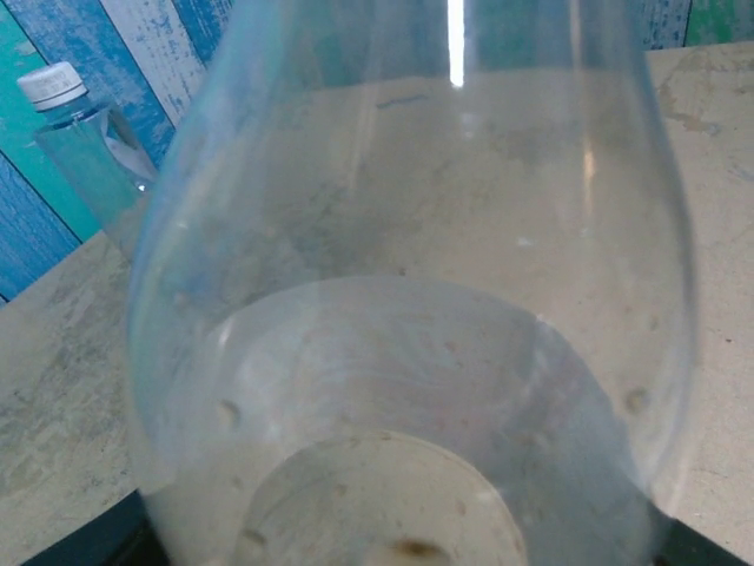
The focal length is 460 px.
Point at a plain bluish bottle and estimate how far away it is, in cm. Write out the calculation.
Pixel: (87, 138)
Opposite edges: (65, 176), (129, 127)
Size in pixels = √((129 - 65)² + (176 - 127)²) = 81 px
Actual size ≈ 5.2 cm
Distance from the camera = focal length · actual size / size in pixels = 460 · 5.2 / 81 = 29.5 cm
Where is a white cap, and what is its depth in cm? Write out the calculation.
Pixel: (53, 85)
Opposite edges: (27, 97), (77, 74)
Size in pixels = √((77 - 27)² + (97 - 74)²) = 55 px
Actual size ≈ 3.1 cm
Distance from the camera = focal length · actual size / size in pixels = 460 · 3.1 / 55 = 25.9 cm
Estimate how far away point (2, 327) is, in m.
0.425
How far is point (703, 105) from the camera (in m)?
0.400
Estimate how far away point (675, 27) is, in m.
0.532
